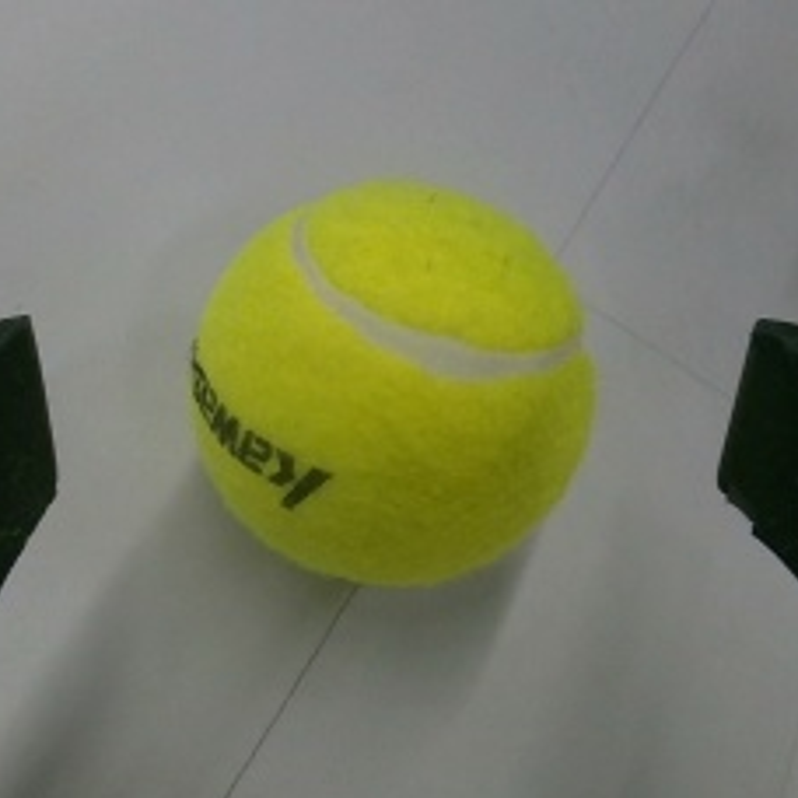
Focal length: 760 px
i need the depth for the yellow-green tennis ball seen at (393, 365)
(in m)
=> 0.098 m
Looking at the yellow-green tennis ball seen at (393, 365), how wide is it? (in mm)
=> 60 mm
